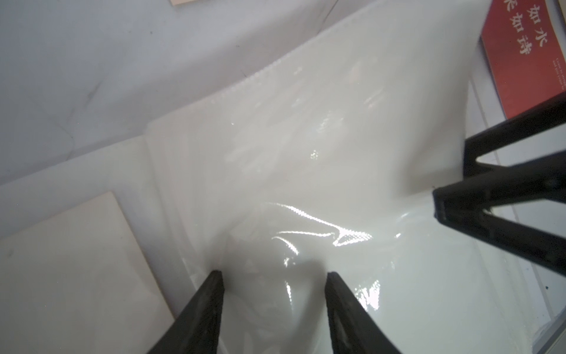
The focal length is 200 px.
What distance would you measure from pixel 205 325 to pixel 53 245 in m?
0.070

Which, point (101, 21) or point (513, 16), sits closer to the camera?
point (101, 21)

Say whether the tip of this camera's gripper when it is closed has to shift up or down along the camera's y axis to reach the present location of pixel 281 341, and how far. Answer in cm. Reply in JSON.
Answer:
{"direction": "down", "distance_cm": 2.7}

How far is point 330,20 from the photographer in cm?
12.1

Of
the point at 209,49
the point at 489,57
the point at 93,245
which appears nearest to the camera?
the point at 93,245

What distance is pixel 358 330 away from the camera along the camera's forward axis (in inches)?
2.47

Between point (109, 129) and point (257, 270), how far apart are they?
3.75 inches

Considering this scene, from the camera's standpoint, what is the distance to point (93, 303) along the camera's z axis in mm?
84

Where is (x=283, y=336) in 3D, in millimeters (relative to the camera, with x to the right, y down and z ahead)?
(2, 76, 98)

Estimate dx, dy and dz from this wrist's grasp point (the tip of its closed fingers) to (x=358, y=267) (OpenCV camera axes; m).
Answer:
(0.044, -0.001, 0.015)

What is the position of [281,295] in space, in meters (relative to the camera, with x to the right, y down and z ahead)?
(0.000, 0.057, 0.098)

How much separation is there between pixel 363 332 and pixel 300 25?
5.53 inches

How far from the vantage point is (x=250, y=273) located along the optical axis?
9.6cm

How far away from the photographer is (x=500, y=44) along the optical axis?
16.4 centimetres

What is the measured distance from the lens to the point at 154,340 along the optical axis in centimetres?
8.8

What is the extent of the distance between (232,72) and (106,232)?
0.092m

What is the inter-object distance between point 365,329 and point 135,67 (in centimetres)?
14.2

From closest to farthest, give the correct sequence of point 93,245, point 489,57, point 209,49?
point 93,245 → point 209,49 → point 489,57

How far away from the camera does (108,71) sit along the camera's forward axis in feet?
0.312

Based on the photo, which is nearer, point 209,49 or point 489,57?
point 209,49

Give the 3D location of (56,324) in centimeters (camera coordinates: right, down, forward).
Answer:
(-9.1, 5.8, 8.0)

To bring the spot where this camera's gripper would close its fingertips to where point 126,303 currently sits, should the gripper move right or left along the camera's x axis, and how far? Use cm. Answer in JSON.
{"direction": "left", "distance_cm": 6.7}

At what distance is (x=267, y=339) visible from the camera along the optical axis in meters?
0.096

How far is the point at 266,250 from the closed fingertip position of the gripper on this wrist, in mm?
17

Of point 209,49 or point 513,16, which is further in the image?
point 513,16

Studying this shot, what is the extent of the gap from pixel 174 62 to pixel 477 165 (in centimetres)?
15.8

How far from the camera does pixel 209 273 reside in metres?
0.092
